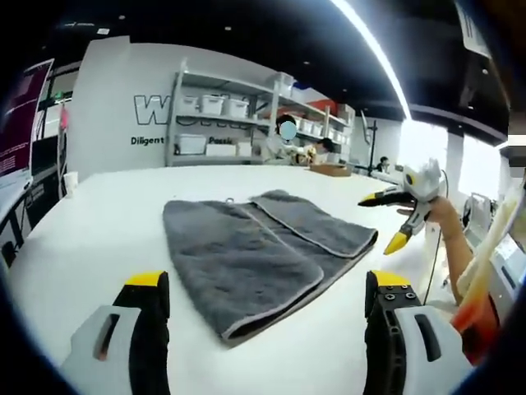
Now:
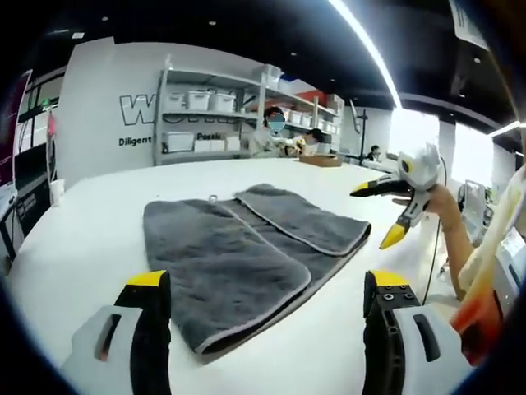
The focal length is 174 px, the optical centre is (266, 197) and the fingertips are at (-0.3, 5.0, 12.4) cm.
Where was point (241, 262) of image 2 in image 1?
[261, 259]
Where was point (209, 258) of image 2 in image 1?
[232, 254]
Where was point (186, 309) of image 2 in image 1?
[212, 298]
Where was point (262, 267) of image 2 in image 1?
[281, 264]
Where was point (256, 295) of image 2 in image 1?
[277, 286]
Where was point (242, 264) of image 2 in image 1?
[262, 260]
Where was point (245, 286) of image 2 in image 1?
[266, 279]
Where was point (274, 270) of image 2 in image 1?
[292, 266]
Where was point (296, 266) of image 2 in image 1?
[310, 264]
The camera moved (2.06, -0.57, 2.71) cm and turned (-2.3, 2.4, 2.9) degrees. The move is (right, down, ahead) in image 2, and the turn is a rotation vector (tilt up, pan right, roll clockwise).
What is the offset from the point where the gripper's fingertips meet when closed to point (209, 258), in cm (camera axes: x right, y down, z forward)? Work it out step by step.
In image 1: (232, 254)
Lens distortion: too large to triangulate
Estimated depth ≈ 22.3 cm
Right of the camera ≈ -7.8 cm
Down from the camera ≈ 8.6 cm
Offset = (right, down, depth) - fingertips = (-7.8, 8.6, 22.3) - (-0.3, 5.0, 12.4) = (-7.5, 3.6, 9.9) cm
Between the fingers? no
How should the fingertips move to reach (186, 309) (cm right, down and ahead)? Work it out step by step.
In image 1: (212, 298)
Lens distortion: too large to triangulate
Estimated depth ≈ 13.9 cm
Right of the camera ≈ -8.3 cm
Down from the camera ≈ 11.6 cm
Offset = (right, down, depth) - fingertips = (-8.3, 11.6, 13.9) - (-0.3, 5.0, 12.4) = (-8.0, 6.6, 1.5) cm
Between the fingers? no
